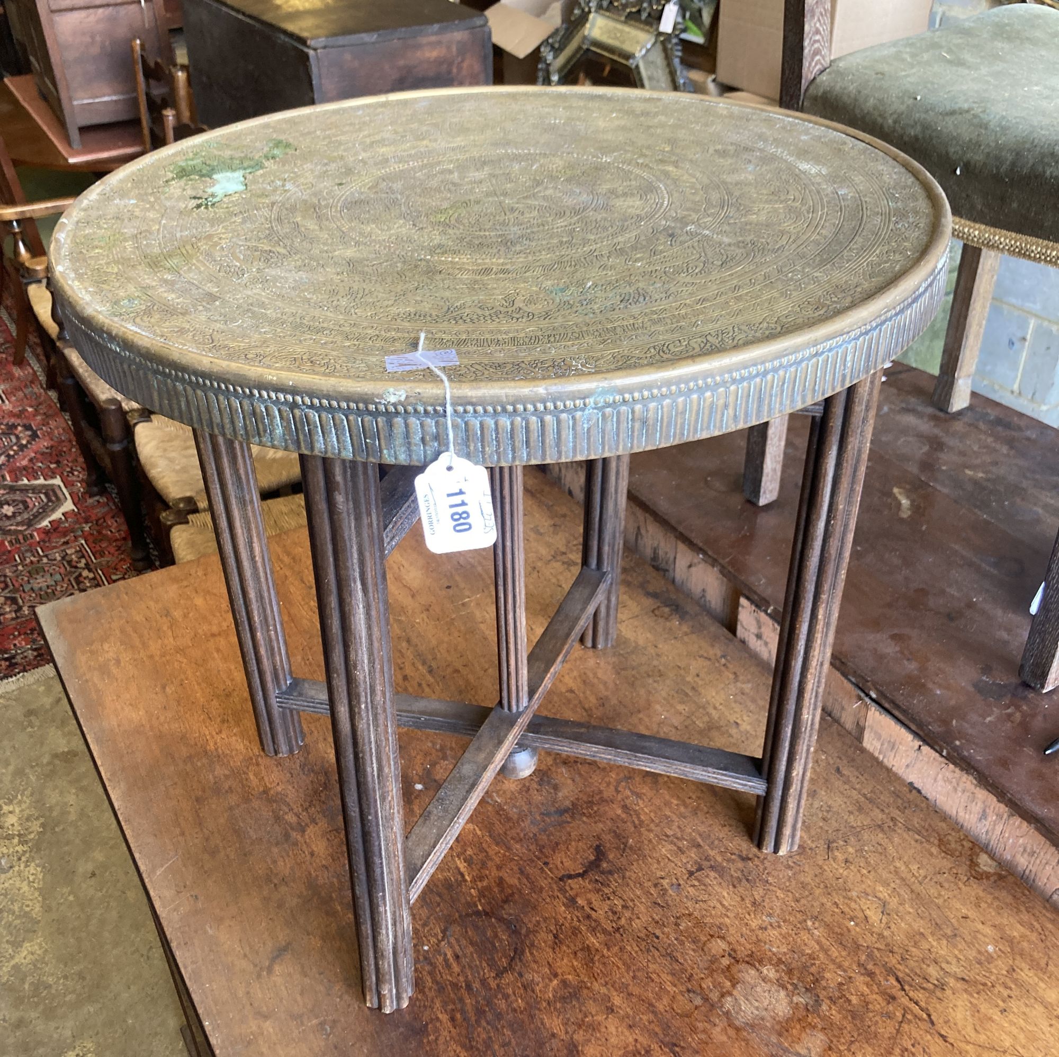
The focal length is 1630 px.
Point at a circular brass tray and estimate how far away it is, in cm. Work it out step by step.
Position in the image: (502, 272)
Edges: (57, 285), (947, 247)
Size in pixels = sqrt((947 - 57)^2 + (285 - 247)^2) = 891 px
Physical size: about 54.6 cm
Depth = focal length * physical size / size in pixels = 1630 * 54.6 / 891 = 99.9 cm
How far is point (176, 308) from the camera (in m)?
0.953
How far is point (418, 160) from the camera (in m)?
1.194
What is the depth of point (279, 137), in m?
1.243
